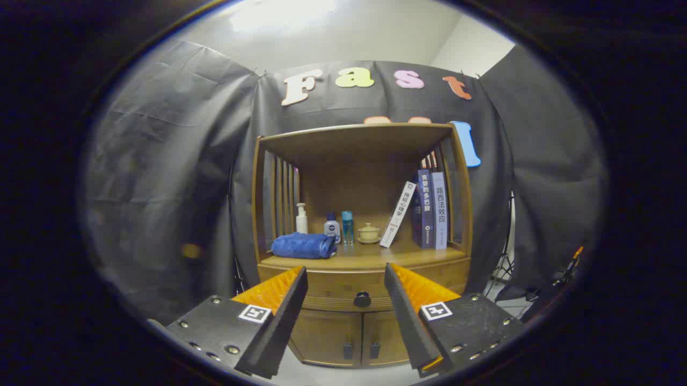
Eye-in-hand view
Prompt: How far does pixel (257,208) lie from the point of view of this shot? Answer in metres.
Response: 0.408 m

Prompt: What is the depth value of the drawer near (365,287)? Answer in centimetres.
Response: 35.8 cm

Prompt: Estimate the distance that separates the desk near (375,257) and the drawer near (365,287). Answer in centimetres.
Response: 11.4 cm

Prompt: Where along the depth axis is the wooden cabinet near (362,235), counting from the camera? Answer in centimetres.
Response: 63.8 cm

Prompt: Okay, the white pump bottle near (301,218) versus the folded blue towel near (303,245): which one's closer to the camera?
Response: the folded blue towel

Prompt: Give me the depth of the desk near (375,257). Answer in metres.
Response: 0.452 m

